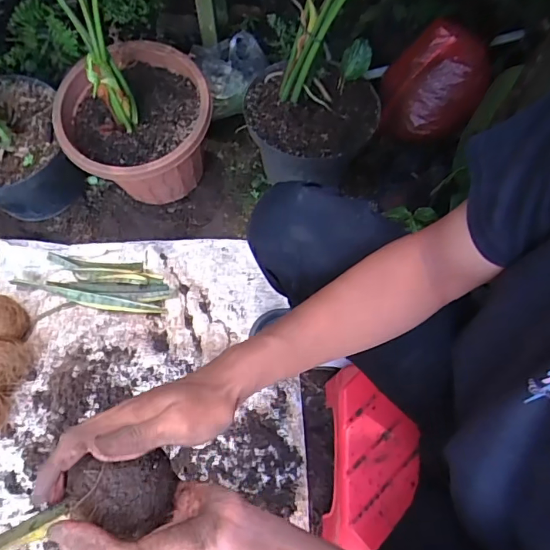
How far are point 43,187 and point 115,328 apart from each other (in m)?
0.32

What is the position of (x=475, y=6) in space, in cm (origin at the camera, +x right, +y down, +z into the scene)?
(47.9, -64.3, 110.3)

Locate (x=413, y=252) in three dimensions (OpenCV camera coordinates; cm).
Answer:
(12.8, -2.0, 42.7)

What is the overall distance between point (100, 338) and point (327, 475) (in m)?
0.51

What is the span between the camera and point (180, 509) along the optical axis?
13.99 inches

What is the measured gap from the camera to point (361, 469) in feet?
2.22

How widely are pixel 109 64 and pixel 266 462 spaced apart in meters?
0.75

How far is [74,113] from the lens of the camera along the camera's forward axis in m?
0.91

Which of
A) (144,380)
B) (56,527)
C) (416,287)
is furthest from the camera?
(144,380)

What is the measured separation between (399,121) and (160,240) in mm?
608

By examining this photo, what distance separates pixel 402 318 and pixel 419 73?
2.553 ft

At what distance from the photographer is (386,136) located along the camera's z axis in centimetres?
107.5

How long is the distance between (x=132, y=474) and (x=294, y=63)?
30.86 inches

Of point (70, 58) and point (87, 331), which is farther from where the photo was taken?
point (70, 58)

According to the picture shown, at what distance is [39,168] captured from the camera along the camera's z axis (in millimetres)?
862

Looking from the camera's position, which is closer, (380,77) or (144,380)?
(144,380)

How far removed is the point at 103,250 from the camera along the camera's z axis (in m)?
1.01

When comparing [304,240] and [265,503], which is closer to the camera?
[304,240]

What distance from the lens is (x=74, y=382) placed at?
2.890 ft

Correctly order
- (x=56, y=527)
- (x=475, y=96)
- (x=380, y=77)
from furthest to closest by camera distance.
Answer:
1. (x=380, y=77)
2. (x=475, y=96)
3. (x=56, y=527)

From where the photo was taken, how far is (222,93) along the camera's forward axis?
1038mm

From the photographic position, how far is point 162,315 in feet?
3.09

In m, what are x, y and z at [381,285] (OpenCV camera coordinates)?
(0.098, 0.009, 0.421)
